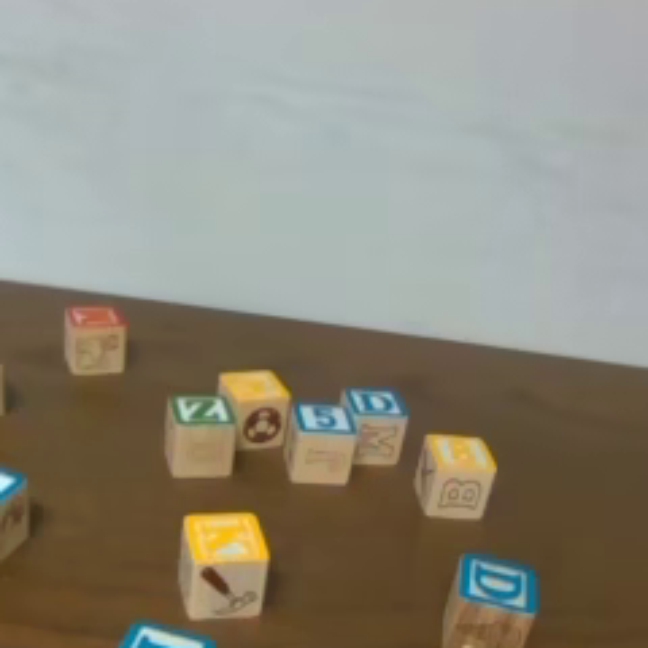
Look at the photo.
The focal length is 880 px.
narrower than 60 mm, the green-faced cube seen at (198, 411)? Answer yes or no.
yes

